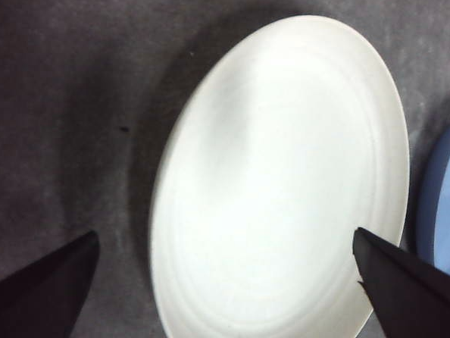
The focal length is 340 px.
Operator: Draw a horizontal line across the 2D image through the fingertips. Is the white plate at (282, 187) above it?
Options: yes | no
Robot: yes
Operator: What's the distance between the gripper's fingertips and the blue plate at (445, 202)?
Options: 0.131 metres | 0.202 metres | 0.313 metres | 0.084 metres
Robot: 0.313 metres
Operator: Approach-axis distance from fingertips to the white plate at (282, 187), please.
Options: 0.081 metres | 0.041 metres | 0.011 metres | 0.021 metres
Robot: 0.081 metres
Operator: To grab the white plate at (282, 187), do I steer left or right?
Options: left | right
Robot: right
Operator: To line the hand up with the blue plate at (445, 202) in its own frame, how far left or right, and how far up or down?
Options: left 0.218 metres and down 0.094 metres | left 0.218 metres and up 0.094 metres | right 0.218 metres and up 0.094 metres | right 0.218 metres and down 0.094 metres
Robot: right 0.218 metres and down 0.094 metres
